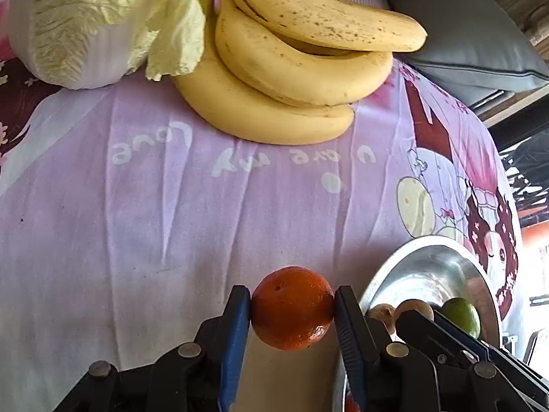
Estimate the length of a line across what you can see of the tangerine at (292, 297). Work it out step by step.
True span: about 3.4 cm
Opposite edges: (292, 266), (292, 349)
Apparent span = 349 - 266 = 83 px
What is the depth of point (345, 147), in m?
0.250
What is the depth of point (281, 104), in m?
0.194
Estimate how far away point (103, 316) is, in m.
0.129
